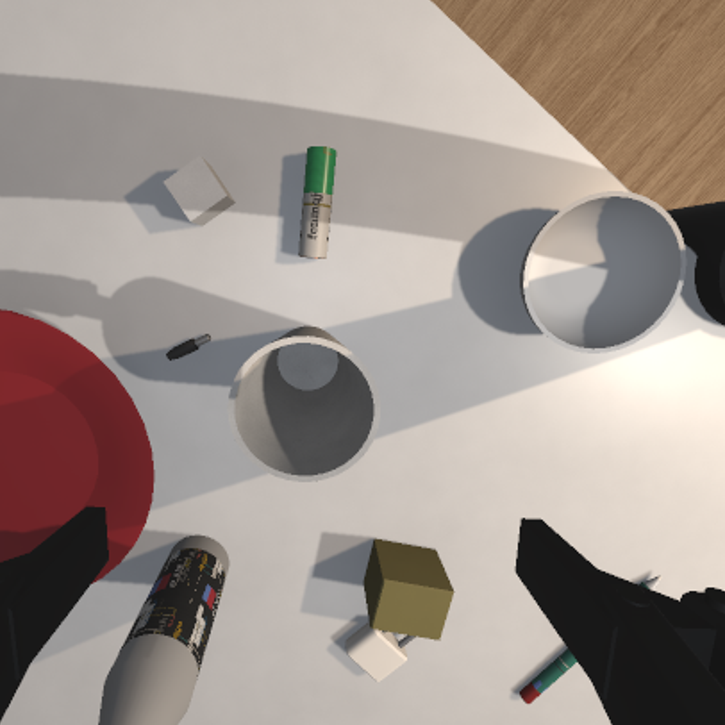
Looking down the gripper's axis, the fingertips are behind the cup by 16.0 cm.
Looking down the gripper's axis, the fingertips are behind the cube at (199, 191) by 16.0 cm.
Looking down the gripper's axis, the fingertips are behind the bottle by 9.7 cm.
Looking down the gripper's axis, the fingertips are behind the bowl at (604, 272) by 18.5 cm.
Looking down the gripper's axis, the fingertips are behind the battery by 16.9 cm.
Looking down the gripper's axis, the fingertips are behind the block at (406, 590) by 15.1 cm.
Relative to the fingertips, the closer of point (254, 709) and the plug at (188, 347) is the plug at (188, 347).
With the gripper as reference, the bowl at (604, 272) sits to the right.
